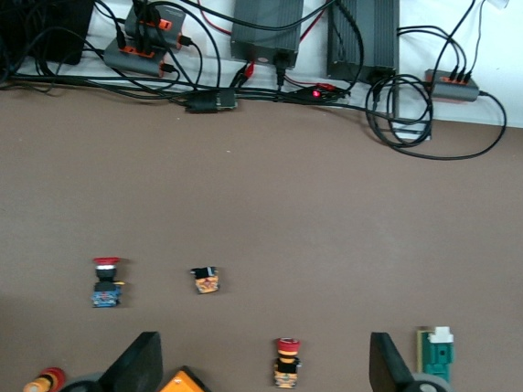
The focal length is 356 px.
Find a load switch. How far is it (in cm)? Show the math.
Position in the image: (437, 351)
Endpoints: (435, 327), (435, 376)
Span in pixels = 376 - 327 = 49 px
Actual span ~ 8.5 cm
Distance from the camera = focal length * actual span / span in pixels = 356 * 8.5 / 49 = 61.8 cm
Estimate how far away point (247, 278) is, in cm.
60.7
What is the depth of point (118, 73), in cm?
61.2
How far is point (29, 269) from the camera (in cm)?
56.3
